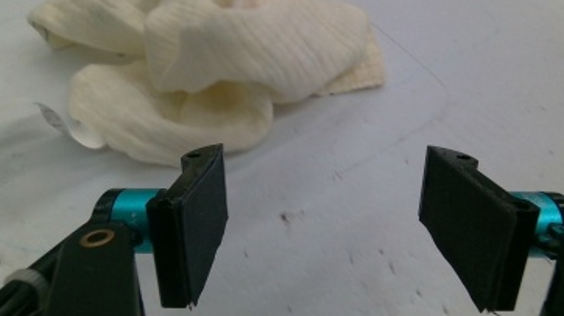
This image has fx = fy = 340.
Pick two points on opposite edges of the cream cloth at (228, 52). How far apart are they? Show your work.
True span ≈ 18.0 cm
Edge pixels: (71, 88), (369, 21)
Apparent span = √((369 - 71)² + (88 - 21)²) = 305 px
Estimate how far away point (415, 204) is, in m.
0.192
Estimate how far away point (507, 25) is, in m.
0.334
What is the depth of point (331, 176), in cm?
19.3
